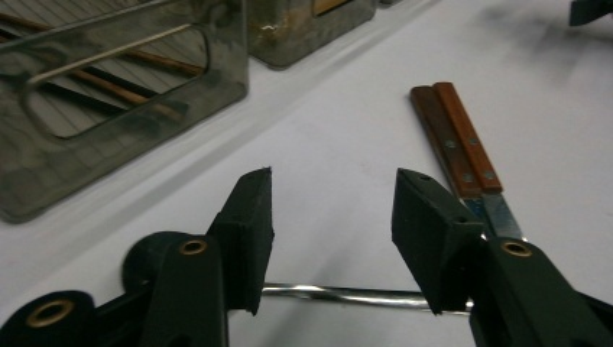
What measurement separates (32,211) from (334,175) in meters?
0.150

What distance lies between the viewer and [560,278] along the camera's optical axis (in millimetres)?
58

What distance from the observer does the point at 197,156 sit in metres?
0.182

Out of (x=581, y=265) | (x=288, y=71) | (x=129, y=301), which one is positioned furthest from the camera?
(x=288, y=71)

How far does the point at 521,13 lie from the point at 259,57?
0.325m

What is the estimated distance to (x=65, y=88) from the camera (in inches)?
7.96

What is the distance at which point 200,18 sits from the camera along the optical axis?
6.04 inches

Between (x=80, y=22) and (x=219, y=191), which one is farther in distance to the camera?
(x=219, y=191)

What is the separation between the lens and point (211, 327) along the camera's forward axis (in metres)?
0.048

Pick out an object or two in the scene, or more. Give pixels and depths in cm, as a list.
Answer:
- all-metal fork (340, 295): 14.0 cm

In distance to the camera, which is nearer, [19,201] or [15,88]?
[15,88]

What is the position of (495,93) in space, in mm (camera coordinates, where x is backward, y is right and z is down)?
(-256, 155, -66)

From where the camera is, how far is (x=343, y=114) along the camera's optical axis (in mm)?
219

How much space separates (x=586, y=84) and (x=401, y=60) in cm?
16.9

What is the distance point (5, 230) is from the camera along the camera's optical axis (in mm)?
143

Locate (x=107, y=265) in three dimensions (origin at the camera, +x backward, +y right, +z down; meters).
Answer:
(-0.138, -0.088, 0.041)

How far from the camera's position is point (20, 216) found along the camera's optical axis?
0.468 feet

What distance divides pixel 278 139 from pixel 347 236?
76 mm
